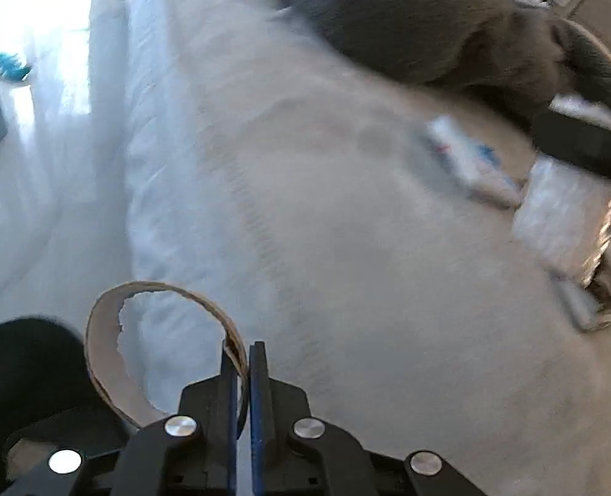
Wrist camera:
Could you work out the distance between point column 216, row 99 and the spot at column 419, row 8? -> Point column 216, row 99 and the spot at column 419, row 8 sit about 0.162 m from each other.
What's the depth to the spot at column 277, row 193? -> The camera is separated from the spot at column 277, row 193 by 0.175 m.
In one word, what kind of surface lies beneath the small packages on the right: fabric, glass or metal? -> Fabric
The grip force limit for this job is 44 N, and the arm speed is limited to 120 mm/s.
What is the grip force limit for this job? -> The grip force limit for this job is 44 N.
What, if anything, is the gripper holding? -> The gripper is holding a thin, curved brown ring with a ragged edge, which resembles cardboard.
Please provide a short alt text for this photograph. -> Robot gripper above a pale fabric-covered surface
